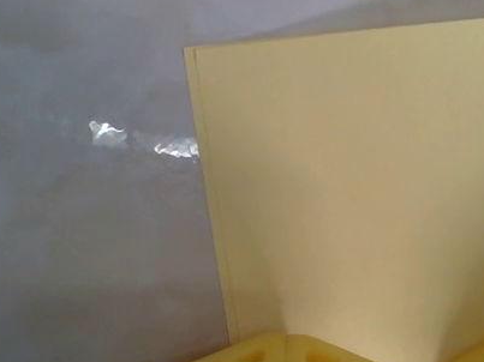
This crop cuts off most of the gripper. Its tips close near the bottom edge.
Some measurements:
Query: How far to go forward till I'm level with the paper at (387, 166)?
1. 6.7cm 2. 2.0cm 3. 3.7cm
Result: 2. 2.0cm
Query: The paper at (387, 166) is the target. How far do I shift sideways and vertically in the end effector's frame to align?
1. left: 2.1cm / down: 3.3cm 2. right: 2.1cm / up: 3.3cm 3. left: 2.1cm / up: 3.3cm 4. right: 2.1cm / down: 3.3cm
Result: 2. right: 2.1cm / up: 3.3cm
